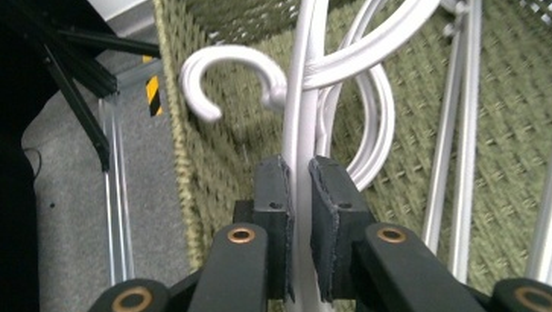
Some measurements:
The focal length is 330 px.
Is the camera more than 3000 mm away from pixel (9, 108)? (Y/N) N.
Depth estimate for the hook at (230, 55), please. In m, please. 0.214 m.
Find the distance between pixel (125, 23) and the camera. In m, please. 1.322 m.
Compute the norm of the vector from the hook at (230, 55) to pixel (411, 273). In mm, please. 184 mm.
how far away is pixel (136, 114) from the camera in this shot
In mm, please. 1176 mm.
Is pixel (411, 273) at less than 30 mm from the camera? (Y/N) N.
